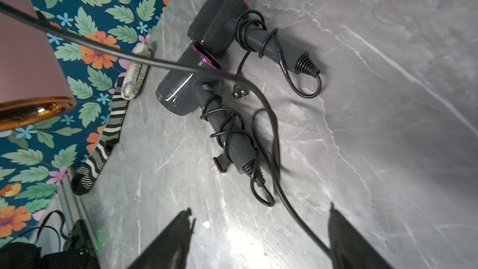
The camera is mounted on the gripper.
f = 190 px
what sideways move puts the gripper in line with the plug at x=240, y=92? 0.025 m to the left.
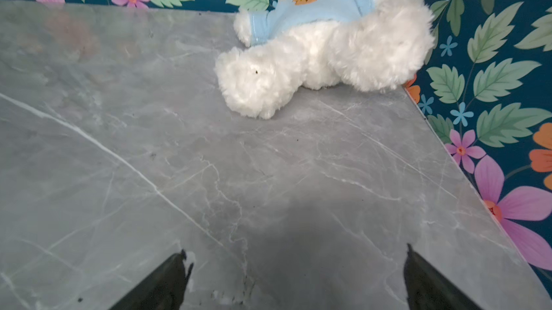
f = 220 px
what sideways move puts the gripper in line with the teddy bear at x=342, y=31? 0.049 m to the right.
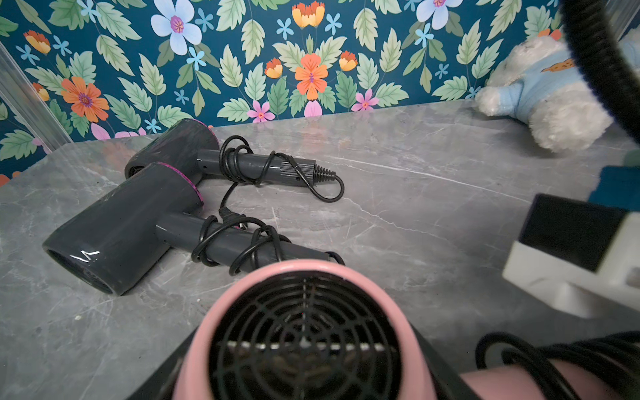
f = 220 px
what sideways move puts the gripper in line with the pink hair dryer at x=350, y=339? 0.013 m to the right.
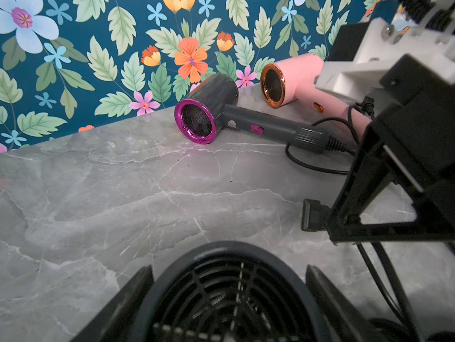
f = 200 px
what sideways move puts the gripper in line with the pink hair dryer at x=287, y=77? 0.096 m to the right.
